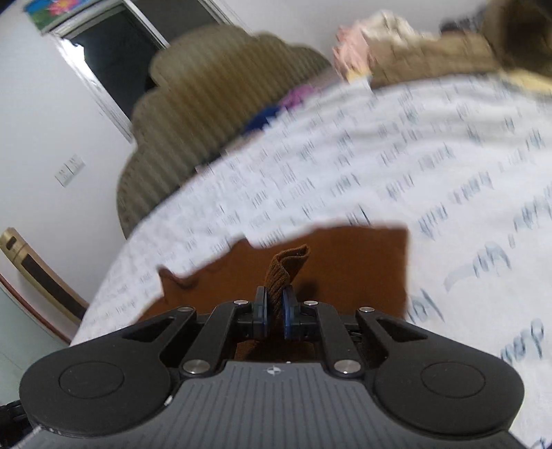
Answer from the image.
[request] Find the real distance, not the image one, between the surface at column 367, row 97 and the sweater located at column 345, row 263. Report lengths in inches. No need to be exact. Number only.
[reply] 16
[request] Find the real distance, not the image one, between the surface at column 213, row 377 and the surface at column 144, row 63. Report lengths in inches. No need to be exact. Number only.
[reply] 73
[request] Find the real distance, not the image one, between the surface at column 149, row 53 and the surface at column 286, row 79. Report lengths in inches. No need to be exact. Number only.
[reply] 40
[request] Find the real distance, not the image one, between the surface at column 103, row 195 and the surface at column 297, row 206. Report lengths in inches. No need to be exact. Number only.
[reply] 50
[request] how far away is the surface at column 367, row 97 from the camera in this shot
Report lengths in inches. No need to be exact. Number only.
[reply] 18
